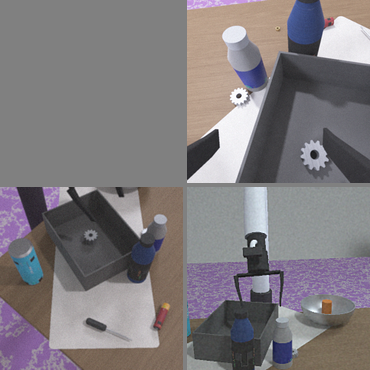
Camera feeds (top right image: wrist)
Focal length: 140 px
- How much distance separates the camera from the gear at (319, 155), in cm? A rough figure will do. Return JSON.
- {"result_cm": 19}
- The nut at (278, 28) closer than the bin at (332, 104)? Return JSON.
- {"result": false}
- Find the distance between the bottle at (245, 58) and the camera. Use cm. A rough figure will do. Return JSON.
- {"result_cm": 19}
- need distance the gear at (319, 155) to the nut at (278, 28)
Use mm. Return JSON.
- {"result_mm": 294}
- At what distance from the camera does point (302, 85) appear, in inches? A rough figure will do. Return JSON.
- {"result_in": 10}
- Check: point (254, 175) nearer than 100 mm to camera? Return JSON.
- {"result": false}
